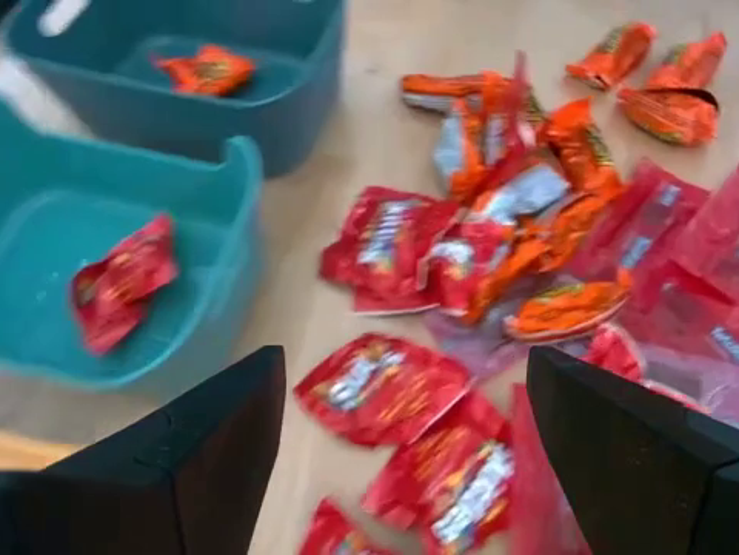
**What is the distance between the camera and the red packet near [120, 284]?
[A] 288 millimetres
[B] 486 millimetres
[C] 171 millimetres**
A

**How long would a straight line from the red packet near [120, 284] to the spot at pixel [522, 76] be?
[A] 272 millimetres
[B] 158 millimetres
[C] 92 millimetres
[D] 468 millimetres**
A

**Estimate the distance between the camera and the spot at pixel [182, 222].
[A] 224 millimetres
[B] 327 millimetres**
B

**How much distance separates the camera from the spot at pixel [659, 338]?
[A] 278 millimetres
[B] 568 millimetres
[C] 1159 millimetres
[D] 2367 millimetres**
A

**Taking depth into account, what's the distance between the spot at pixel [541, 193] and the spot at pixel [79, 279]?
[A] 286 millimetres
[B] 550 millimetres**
A

